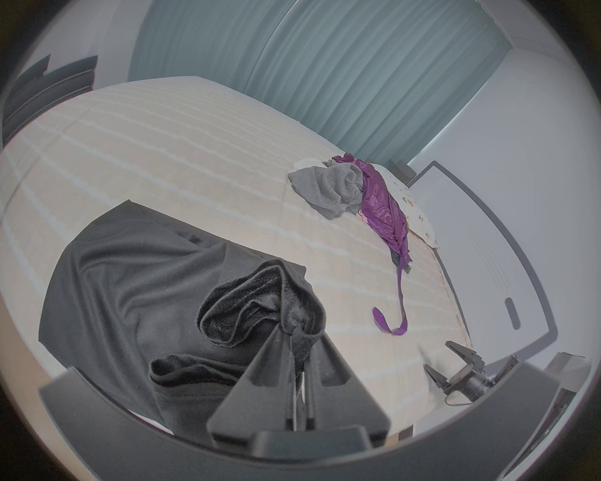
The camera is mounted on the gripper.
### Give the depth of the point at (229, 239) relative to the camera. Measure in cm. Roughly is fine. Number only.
22

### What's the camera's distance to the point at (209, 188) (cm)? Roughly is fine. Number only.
25

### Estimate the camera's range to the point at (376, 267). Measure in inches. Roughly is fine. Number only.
15

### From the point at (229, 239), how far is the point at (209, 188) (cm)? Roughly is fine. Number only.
11

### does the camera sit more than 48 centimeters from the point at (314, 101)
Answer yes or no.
Yes

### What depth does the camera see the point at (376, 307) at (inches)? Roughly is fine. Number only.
12

